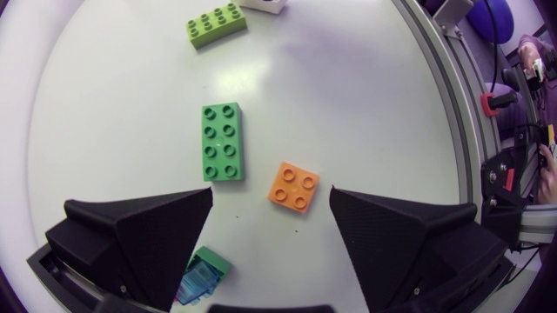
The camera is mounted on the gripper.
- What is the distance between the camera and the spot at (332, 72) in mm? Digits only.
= 179
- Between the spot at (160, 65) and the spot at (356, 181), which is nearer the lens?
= spot at (356, 181)
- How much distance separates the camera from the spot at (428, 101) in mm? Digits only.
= 168
